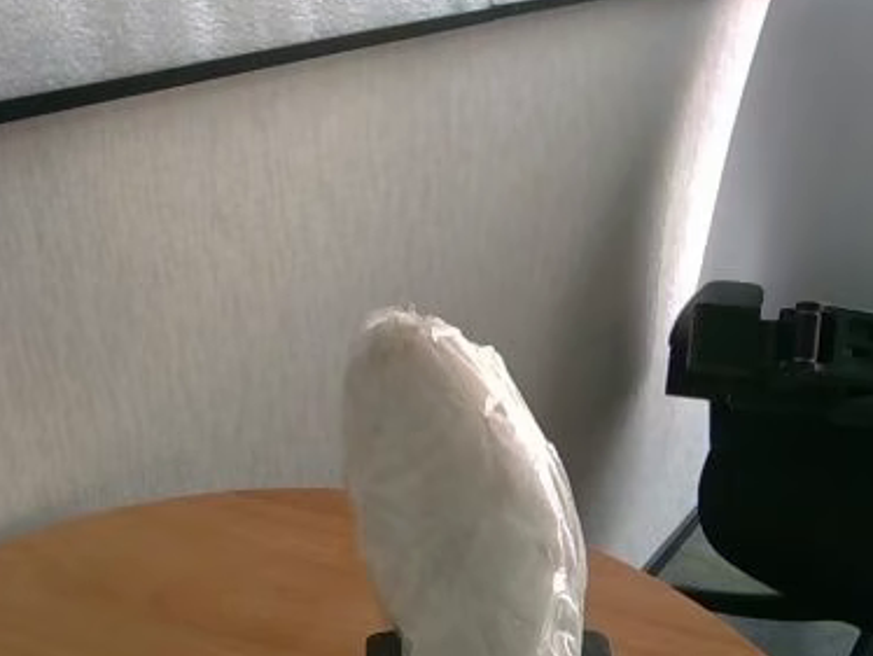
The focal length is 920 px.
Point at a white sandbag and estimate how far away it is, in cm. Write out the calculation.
Position in the image: (470, 528)
Opposite edges: (376, 586), (582, 543)
Apparent span = √((582 - 376)² + (586 - 543)²) = 210 px
Real span ≈ 3.9 cm
Distance = focal length × real span / apparent span = 920 × 3.9 / 210 = 17.1 cm
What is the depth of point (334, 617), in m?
0.484
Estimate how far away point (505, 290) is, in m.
0.980
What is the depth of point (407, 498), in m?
0.167
